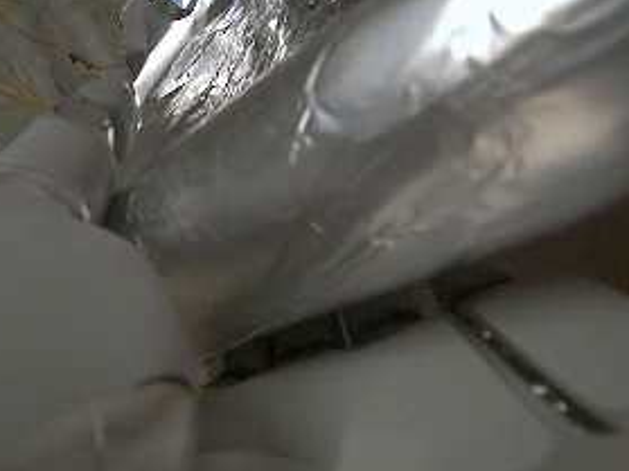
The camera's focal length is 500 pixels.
[INFO] straight-line distance the surface at (5, 122) to the surface at (109, 7) (millimeters): 354
[INFO] direct distance the surface at (10, 41)–the surface at (25, 89) (millimeters): 77
[INFO] the surface at (10, 41) distance from viewpoint (millimeters): 606
[INFO] the surface at (109, 37) observed depth (millimeters): 760
[INFO] nearer the camera, the surface at (5, 122) or the surface at (109, 7): surface at (5, 122)
[INFO] range to the surface at (25, 89) (millimeters): 585
